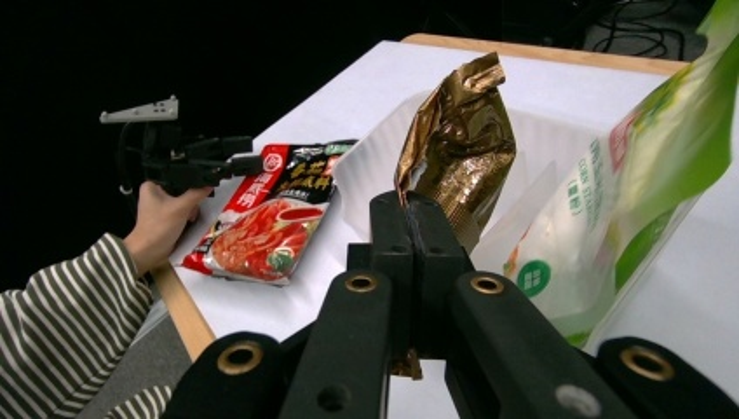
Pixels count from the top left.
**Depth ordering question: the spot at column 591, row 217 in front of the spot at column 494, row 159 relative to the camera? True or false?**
false

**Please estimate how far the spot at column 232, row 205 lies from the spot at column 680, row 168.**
about 42.6 centimetres

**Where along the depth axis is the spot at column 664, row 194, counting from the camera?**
about 11.3 centimetres

